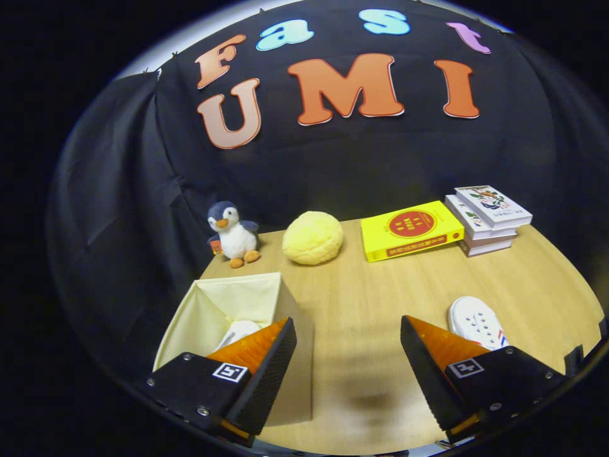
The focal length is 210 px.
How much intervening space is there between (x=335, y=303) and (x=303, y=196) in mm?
516

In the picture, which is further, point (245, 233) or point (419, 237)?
point (245, 233)

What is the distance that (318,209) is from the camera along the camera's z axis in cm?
82.2

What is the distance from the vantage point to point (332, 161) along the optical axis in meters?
0.696

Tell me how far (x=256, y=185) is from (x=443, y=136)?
74.7cm

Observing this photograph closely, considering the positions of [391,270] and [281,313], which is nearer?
[281,313]

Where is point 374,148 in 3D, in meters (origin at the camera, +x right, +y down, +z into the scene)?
(0.223, -0.315, 0.626)

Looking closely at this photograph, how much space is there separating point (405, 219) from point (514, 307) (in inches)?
15.80

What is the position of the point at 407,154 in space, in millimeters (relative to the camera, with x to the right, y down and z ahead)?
(336, -296, 604)

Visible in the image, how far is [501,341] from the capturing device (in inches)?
6.15

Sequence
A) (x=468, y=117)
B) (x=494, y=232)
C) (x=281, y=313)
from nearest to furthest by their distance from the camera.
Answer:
(x=281, y=313), (x=494, y=232), (x=468, y=117)

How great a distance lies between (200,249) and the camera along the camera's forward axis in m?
1.044

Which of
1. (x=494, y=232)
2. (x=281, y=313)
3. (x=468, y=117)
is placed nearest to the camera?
(x=281, y=313)

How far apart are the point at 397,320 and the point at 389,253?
0.664 feet

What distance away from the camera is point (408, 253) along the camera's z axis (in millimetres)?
473

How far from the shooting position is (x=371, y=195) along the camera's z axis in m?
0.727

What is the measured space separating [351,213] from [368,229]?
0.230m

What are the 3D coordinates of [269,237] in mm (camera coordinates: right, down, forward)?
(-137, 37, 794)

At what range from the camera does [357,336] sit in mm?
328

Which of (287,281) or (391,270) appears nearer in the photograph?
(391,270)

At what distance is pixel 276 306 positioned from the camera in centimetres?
25.2

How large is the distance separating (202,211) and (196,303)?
75.6 cm

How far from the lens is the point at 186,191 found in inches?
36.81
